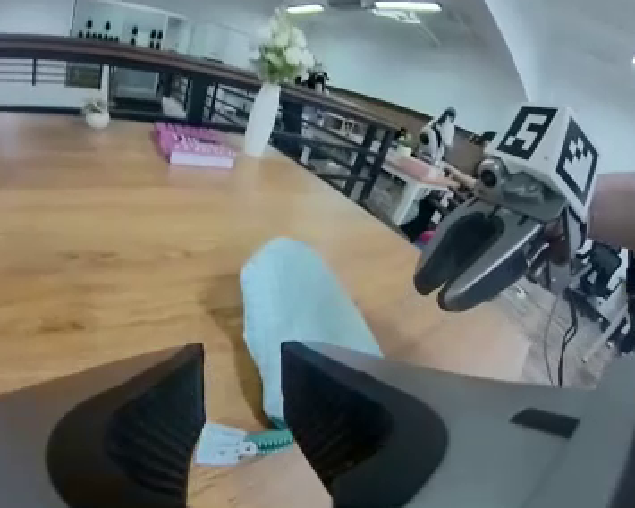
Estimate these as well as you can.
Operator: From this vantage point, how far off is the spot at (260, 167), in centimeters? Tell me briefly.
Robot: The depth of the spot at (260, 167) is 66.5 cm.
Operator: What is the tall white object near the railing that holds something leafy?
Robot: A vase of flowers
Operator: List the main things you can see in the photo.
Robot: Table, flowers in a vase, pink object, light blue item, grippers, railing
Operator: Distance of the spot at (140, 208) from camera < 20 cm? Reply YES or NO.
Robot: NO.
Operator: How much distance separates the camera from the white vase at (263, 117), in centimeters? Answer in a sentence.
Robot: Looking through the camera, the white vase at (263, 117) is about 67.2 cm away.
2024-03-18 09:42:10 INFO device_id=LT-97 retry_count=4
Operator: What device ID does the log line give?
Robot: The device ID in the log line is LT-97.
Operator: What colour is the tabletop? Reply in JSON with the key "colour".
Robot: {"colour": "light brown"}
Operator: Can you tell if the white pull tag at (228, 442) is closer to the camera than the spot at (460, 16)? Reply YES or NO.
Robot: YES.
